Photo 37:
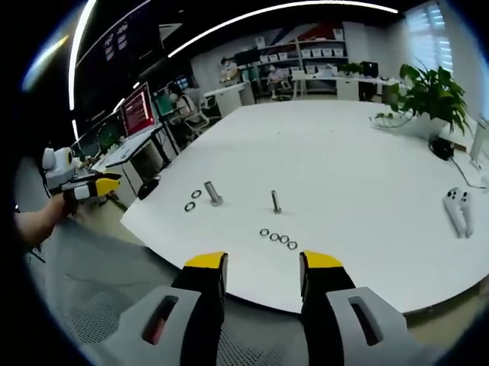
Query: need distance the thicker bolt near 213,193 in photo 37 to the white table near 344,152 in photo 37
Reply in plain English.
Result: 40.1 centimetres or so.
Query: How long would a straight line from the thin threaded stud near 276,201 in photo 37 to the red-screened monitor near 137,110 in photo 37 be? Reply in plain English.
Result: It's about 84.2 centimetres.
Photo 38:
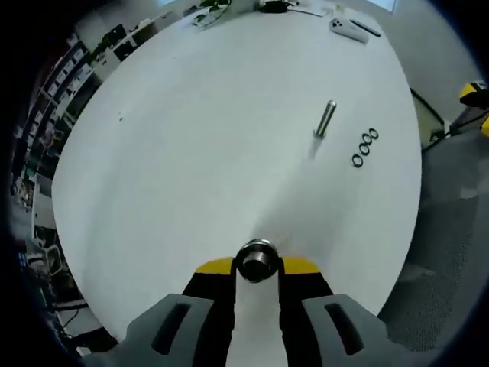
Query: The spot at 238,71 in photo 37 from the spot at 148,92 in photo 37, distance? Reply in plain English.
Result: ~388.7 centimetres
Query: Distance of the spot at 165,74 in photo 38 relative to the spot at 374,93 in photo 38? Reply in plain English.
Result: Just about 46.0 centimetres.
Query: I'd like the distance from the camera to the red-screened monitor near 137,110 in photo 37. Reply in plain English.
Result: About 62.2 centimetres from the camera.
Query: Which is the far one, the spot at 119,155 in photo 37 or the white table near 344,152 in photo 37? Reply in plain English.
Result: Probably the spot at 119,155 in photo 37.
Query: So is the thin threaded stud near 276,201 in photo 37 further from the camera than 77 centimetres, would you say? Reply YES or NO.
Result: NO
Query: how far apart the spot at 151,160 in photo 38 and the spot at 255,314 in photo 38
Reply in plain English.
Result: ~25.7 centimetres
